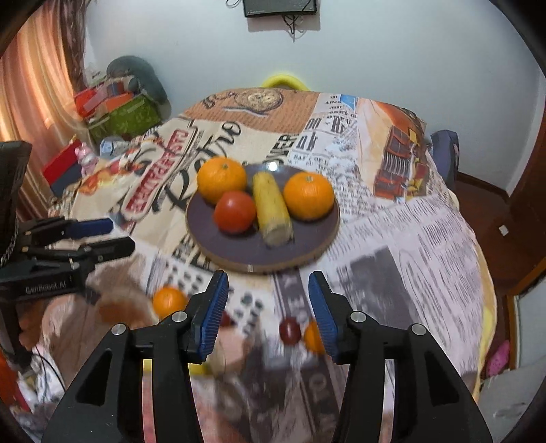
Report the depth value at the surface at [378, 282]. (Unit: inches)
about 7.9 inches
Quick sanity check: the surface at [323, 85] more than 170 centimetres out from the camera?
no
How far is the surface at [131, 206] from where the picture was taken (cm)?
about 30.6 centimetres
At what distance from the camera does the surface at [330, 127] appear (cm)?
about 39.1 centimetres
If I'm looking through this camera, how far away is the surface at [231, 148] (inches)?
about 15.6 inches
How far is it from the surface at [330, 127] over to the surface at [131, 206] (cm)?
about 40.9 centimetres
